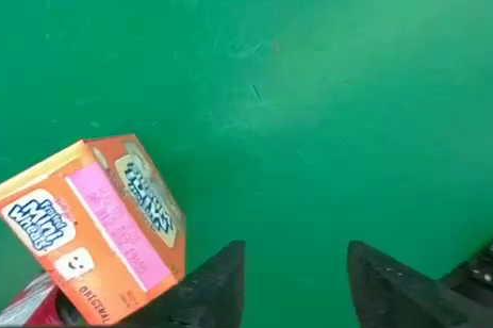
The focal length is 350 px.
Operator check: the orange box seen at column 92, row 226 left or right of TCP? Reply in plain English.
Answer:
Aligning the TCP with the orange box seen at column 92, row 226 requires a shift to the left.
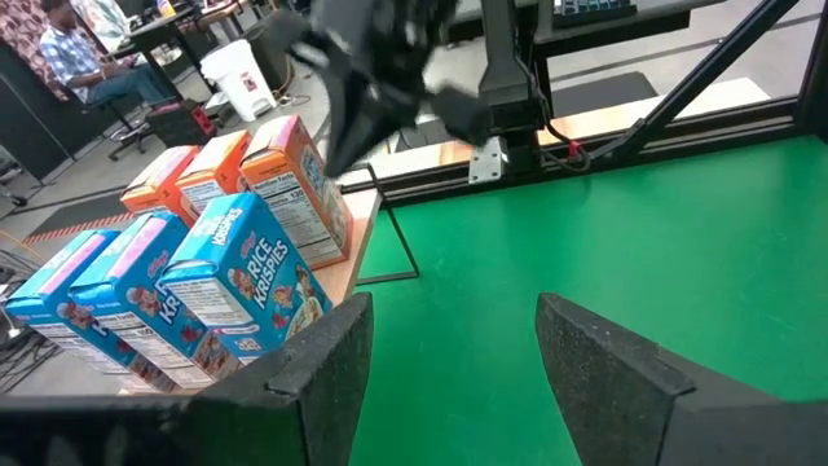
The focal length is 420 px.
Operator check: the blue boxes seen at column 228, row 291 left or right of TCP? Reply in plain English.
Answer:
Aligning the TCP with the blue boxes seen at column 228, row 291 requires a shift to the left.
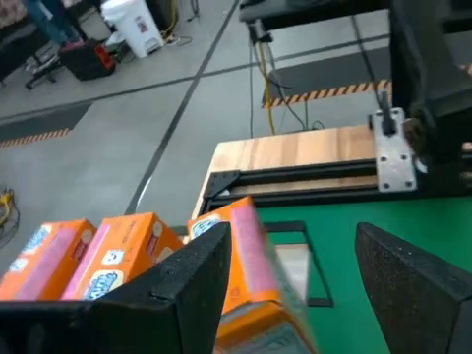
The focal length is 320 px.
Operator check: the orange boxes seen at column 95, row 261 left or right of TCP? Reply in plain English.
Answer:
Aligning the TCP with the orange boxes seen at column 95, row 261 requires a shift to the left.
